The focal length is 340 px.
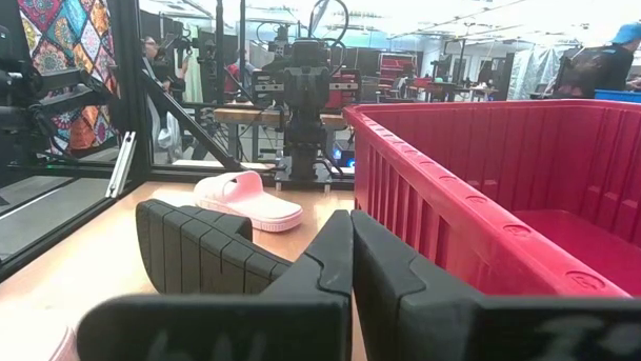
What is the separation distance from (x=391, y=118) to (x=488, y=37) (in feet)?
17.785

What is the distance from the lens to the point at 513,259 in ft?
0.414

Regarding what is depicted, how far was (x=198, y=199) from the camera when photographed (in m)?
0.634

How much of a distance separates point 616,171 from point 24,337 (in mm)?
778

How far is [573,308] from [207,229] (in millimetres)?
335

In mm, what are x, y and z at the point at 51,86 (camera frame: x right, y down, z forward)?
(-613, -213, 763)

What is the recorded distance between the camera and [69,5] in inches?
114.74

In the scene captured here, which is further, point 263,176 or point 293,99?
point 263,176

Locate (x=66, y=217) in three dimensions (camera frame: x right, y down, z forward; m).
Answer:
(-0.416, 0.060, 0.552)

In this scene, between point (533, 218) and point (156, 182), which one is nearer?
point (533, 218)

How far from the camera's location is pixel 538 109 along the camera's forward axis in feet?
1.936

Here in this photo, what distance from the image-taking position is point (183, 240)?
1.113ft

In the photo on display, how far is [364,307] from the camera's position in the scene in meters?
0.090

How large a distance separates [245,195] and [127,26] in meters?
0.413

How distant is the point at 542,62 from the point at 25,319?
5674 mm

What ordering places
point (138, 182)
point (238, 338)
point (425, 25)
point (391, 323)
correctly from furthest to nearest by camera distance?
1. point (425, 25)
2. point (138, 182)
3. point (391, 323)
4. point (238, 338)

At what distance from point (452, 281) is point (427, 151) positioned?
21.54 inches

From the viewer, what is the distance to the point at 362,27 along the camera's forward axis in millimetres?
4838

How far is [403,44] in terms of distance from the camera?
4.975 metres

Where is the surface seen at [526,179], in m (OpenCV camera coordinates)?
(0.375, -0.002, 0.623)

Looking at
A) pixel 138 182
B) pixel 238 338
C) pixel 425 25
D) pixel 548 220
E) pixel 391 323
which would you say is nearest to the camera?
pixel 238 338

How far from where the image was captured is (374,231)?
0.091 meters
